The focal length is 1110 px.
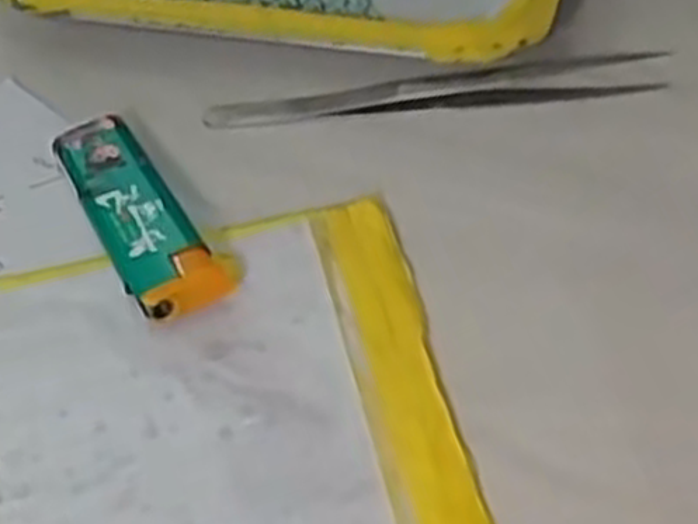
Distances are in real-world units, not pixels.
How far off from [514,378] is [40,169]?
0.494ft

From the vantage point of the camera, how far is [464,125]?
32.7 cm

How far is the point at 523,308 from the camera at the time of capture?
28.8 cm

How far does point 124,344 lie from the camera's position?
0.898ft

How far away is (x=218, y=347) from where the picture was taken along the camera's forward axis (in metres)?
0.272

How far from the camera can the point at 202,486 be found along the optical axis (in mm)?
249

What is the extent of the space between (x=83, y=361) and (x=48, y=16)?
0.127 metres

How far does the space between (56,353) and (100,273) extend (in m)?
0.029

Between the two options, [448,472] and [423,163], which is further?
[423,163]

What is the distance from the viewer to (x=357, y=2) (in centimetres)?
36.5

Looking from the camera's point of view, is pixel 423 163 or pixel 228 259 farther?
pixel 423 163

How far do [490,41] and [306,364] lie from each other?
115mm

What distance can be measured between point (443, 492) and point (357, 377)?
36 mm

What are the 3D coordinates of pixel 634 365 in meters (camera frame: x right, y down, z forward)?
(0.069, 0.025, 0.275)

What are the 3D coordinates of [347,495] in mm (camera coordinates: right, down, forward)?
(0, 51, 248)

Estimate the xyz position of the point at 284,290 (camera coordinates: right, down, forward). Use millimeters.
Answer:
(-17, 7, 285)

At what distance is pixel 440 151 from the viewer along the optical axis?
320mm

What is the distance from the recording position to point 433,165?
318mm

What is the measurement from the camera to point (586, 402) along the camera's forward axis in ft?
0.883

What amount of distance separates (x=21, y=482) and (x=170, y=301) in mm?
55

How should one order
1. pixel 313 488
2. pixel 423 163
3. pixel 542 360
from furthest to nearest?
pixel 423 163 → pixel 542 360 → pixel 313 488

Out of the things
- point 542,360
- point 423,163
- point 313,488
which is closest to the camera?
point 313,488

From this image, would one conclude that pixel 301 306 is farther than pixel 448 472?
Yes
